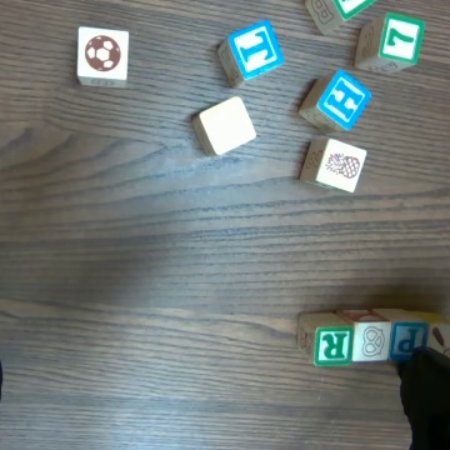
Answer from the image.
Input: To crop away whatever lies beyond the plain pale cube at [225, 125], on the side opposite the football cube at [103, 55], which edge of the image would you trim, left or right?
Output: right
Input: Someone behind the camera is looking at the football cube at [103, 55]. Which way should they turn their head to see the patterned cube at [334, 163], left or right?
Output: right
Input: With image rows numbered from the top starting at zero, is the row number of the patterned cube at [334, 163] smaller than that of the football cube at [103, 55]?
Output: no
Input: Bucketing x into two bins where bin 0 is the right half, which does the patterned cube at [334, 163] fall in, column 1 or column 0?
Output: column 0
